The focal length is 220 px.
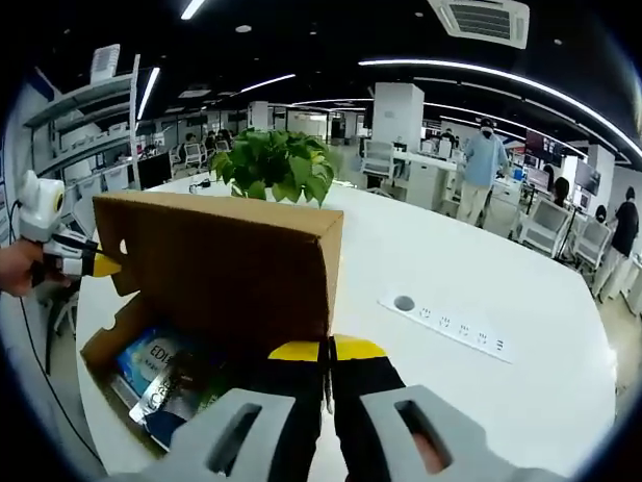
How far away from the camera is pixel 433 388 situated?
8.76 inches

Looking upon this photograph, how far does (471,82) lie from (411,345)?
200.79 inches

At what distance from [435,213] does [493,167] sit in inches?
70.09

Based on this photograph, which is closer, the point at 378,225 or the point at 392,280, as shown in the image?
the point at 392,280

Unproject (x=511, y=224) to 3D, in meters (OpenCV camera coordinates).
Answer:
(2.263, -0.196, 1.877)

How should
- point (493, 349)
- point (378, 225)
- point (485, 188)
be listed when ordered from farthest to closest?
point (485, 188)
point (378, 225)
point (493, 349)

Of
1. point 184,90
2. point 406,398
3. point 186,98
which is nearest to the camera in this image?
point 406,398

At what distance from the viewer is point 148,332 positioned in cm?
23.4

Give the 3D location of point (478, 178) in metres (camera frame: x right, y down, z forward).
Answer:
(1.709, -0.683, 1.876)

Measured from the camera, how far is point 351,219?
0.717m

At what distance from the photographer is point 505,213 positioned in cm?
190.8

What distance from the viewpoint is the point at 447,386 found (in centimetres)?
22.0

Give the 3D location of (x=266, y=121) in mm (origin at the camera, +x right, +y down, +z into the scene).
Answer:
(-1624, -3543, 5684)

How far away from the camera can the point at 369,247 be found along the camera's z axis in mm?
562

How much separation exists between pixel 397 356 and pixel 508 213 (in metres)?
2.681

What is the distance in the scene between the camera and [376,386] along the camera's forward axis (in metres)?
0.063

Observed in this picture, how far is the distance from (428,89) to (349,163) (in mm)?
2992

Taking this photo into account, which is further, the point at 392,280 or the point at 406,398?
the point at 392,280

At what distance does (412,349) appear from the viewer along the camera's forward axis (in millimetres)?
289

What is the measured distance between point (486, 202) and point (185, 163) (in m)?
6.324

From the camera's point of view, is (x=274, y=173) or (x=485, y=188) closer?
(x=274, y=173)

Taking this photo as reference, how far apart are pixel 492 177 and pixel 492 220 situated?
0.564 metres

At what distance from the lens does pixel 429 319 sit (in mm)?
341
